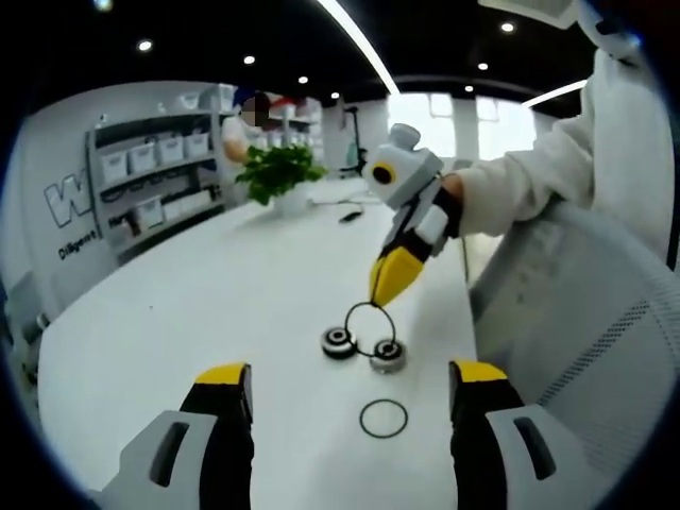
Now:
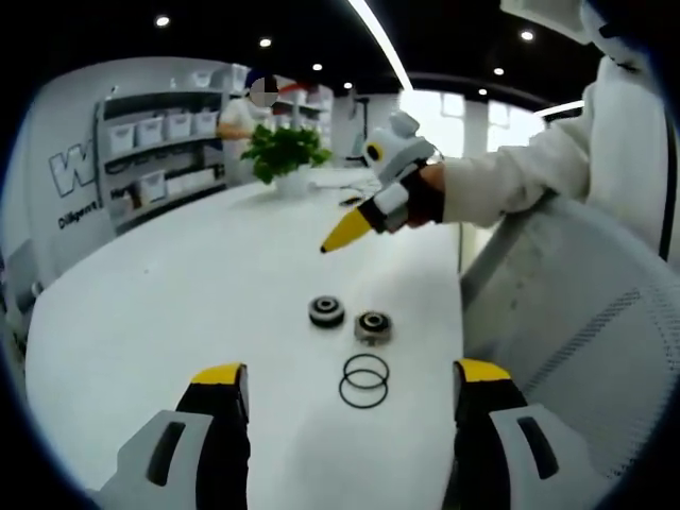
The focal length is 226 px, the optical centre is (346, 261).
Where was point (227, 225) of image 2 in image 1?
[228, 252]
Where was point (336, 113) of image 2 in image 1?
[326, 124]
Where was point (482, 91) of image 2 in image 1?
[469, 88]
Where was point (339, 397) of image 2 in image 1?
[355, 429]
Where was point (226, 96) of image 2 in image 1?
[216, 116]
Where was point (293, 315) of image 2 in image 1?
[304, 345]
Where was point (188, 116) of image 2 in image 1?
[179, 139]
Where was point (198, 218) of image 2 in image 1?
[198, 245]
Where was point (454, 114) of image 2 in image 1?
[442, 113]
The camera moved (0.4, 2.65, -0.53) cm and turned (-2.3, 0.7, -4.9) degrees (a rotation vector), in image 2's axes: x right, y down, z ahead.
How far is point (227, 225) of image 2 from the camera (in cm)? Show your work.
In image 1: (228, 252)
Lens distortion: too large to triangulate
Depth by eye: about 59.5 cm
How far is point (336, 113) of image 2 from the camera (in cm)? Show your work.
In image 1: (326, 124)
Lens distortion: too large to triangulate
Depth by eye: about 461.6 cm
